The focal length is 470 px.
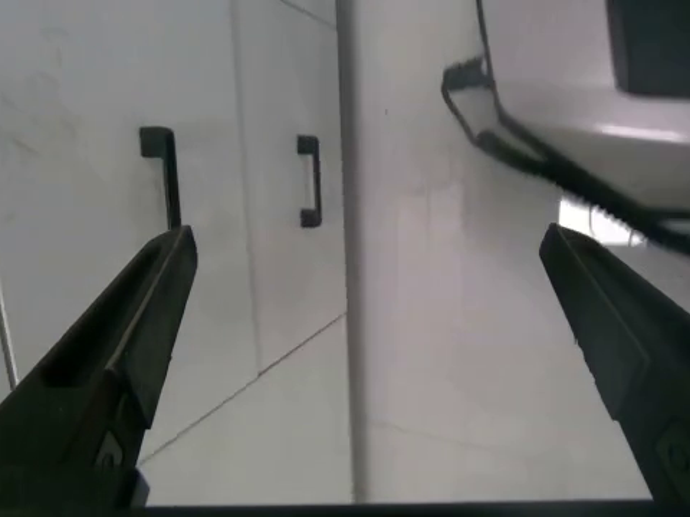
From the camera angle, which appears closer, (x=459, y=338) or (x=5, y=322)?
(x=5, y=322)

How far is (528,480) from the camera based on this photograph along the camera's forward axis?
67.5cm

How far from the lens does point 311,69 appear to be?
514 millimetres

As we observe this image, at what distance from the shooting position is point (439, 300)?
0.686 m

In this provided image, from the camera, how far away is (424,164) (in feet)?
2.183

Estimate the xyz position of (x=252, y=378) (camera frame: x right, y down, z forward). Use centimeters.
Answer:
(-9.0, 11.6, 44.9)

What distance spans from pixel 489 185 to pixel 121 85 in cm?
47.4

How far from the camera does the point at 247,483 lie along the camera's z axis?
455mm

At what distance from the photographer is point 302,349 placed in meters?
0.527

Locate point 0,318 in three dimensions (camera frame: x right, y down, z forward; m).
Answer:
(-0.189, 0.033, 0.249)

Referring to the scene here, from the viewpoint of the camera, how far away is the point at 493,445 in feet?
2.261

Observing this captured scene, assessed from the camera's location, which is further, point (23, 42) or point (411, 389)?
point (411, 389)

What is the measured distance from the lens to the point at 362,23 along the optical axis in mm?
673

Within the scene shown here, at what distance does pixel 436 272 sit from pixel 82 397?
63.0cm

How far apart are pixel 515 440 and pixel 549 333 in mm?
170

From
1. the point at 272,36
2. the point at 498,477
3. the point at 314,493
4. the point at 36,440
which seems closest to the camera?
the point at 36,440

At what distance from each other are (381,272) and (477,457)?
316mm

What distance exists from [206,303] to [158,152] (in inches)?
5.07

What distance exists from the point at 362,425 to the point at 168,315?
0.716 metres

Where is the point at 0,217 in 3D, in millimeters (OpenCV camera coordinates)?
(-187, -22, 247)

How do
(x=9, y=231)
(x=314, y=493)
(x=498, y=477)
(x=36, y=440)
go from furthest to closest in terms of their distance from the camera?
(x=498, y=477)
(x=314, y=493)
(x=9, y=231)
(x=36, y=440)

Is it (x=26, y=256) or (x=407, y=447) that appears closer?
(x=26, y=256)

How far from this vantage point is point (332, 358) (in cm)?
59.2
